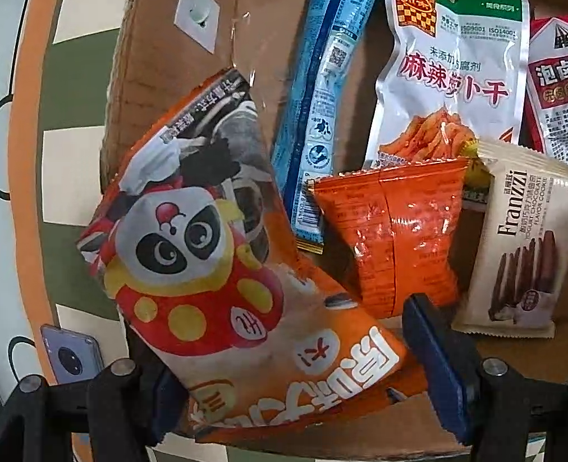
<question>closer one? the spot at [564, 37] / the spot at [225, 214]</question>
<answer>spot at [225, 214]</answer>
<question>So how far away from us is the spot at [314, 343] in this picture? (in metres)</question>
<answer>0.083</answer>
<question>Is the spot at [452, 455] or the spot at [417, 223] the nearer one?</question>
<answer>spot at [452, 455]</answer>
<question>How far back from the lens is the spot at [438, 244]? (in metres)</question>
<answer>0.160</answer>
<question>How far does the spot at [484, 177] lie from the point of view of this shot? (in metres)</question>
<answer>0.165</answer>
